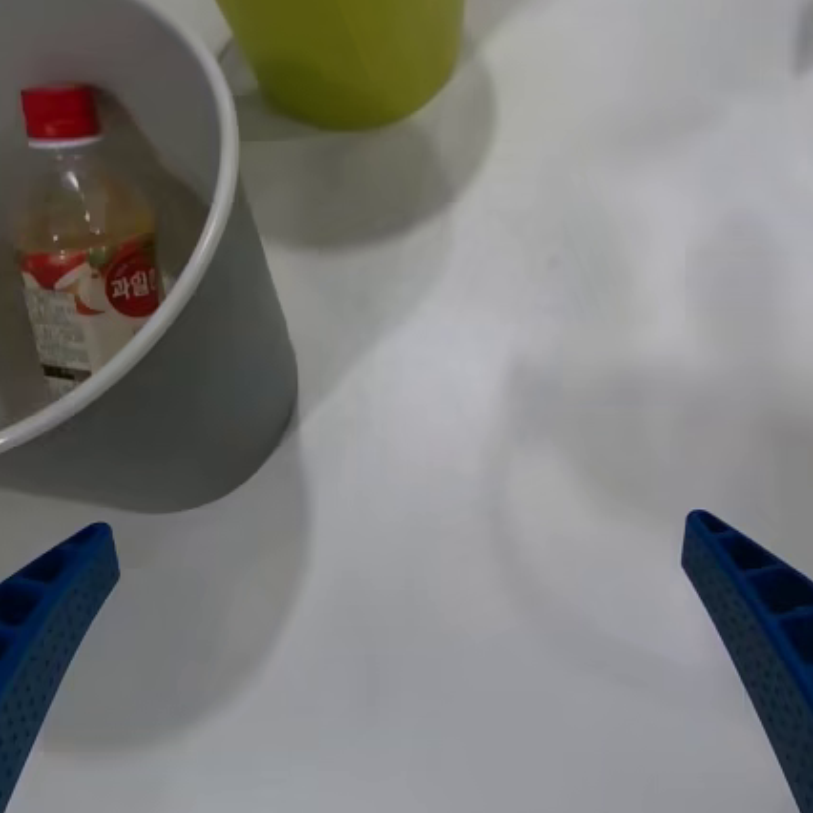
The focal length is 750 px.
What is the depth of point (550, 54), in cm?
54.9
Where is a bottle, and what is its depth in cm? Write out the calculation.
Location: (77, 241)
Opposite edges: (16, 249), (153, 217)
Apparent span = sqrt((153 - 16)^2 + (249 - 217)^2) = 141 px
Real span: about 6.3 cm
Depth = focal length * real span / apparent span = 750 * 6.3 / 141 = 33.5 cm
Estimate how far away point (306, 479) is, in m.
0.440
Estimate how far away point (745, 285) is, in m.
0.468
